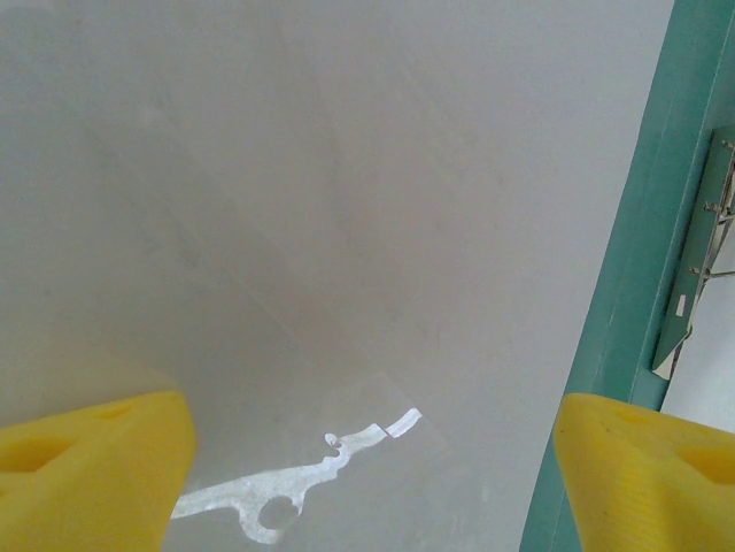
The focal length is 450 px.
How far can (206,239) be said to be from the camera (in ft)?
0.290

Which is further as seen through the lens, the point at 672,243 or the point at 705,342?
the point at 705,342

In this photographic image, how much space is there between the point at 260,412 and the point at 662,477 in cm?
7.5

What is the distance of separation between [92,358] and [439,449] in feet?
0.298

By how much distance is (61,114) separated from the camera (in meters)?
0.074

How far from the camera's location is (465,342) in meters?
0.125

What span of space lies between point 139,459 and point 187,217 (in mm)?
44

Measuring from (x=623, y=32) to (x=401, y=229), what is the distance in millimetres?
100

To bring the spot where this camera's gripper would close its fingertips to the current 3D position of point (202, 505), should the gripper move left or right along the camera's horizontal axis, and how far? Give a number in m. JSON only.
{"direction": "left", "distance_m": 0.036}

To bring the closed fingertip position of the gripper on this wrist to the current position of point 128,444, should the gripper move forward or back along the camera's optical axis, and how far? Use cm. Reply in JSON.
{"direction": "back", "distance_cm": 2.2}

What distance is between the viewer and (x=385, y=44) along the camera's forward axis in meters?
0.100

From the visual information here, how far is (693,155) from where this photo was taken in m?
0.168

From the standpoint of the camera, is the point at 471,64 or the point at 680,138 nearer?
the point at 471,64

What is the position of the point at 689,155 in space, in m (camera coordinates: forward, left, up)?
(0.167, -0.122, 0.044)

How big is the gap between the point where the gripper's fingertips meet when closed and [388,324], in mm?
25

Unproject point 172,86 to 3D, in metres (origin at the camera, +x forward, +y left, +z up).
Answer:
(0.082, 0.035, 0.034)

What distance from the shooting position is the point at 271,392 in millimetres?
100

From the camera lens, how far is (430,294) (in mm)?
117

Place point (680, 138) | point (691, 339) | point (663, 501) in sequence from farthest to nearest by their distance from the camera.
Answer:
1. point (691, 339)
2. point (680, 138)
3. point (663, 501)

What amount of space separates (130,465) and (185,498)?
25 mm

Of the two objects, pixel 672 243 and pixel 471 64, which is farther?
pixel 672 243

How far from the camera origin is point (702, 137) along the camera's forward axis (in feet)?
0.555

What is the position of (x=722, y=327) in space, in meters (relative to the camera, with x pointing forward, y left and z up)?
(0.202, -0.162, -0.024)

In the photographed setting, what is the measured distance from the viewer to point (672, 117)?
15.8 centimetres

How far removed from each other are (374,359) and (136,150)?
69 mm

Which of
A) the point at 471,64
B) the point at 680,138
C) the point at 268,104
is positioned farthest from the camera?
the point at 680,138

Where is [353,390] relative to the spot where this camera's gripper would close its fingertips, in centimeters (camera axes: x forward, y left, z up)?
(1.5, 0.4, 0.1)
